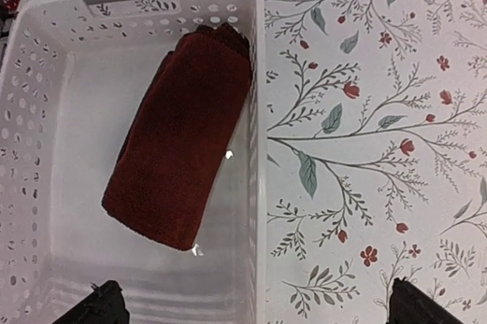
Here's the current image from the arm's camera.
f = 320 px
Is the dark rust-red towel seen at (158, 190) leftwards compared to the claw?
Yep
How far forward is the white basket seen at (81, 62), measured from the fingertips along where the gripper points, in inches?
Approximately 9.0 inches.
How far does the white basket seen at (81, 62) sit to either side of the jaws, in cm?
Estimate: 17.8 centimeters to the left.
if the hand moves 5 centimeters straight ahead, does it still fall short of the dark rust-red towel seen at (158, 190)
Yep
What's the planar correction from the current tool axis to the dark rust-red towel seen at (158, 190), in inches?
Move 2.7 inches to the left and 1.3 inches down.
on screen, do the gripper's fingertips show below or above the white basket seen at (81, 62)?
The gripper's fingertips appear below the white basket seen at (81, 62) in the photo.
